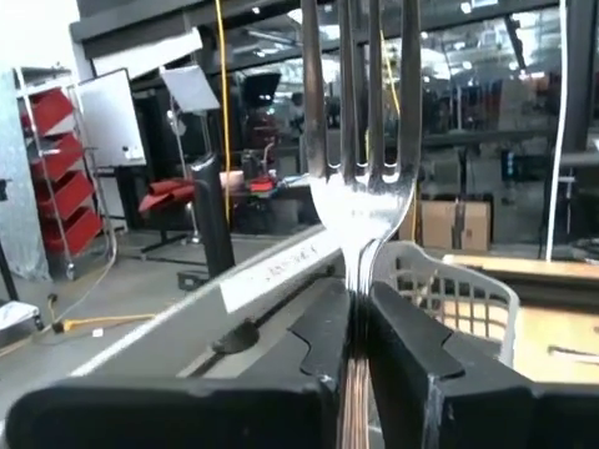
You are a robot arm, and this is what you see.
In this image, which is closer: the point at (95, 67) or the silver fork at pixel (361, 187)?
A) the silver fork at pixel (361, 187)
B) the point at (95, 67)
Answer:
A
Camera-to-point at (117, 127) range?
A) 18.4 feet
B) 8.1 feet
C) 5.3 feet
D) 12.2 feet
Answer:
D
Which is further into the scene, the point at (330, 243) or the point at (242, 76)?
A) the point at (330, 243)
B) the point at (242, 76)
Answer:
B
Tell me how far into the scene the point at (149, 159) sits, measured from the camera.
A) 26.3 feet
B) 12.4 feet
Answer:
B
quick check: the point at (110, 115) or the point at (240, 280) closer to cam?
A) the point at (110, 115)
B) the point at (240, 280)
Answer:
B
